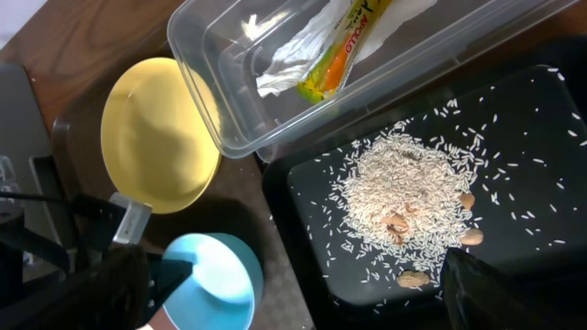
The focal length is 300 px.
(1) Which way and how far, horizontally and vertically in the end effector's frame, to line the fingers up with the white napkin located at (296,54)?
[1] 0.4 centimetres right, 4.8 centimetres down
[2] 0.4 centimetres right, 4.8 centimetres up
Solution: 2
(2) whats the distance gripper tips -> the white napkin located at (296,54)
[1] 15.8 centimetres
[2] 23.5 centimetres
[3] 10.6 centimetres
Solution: 2
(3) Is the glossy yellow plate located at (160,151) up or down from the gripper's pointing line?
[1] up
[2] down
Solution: 2
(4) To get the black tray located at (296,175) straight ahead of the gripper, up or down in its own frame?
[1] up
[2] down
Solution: 2
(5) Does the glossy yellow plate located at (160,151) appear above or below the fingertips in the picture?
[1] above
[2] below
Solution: 1
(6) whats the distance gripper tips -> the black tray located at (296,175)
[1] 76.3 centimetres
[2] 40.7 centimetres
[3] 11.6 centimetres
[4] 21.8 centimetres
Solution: 4
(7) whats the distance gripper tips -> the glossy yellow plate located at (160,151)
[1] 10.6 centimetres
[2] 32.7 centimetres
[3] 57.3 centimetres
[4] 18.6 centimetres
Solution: 2
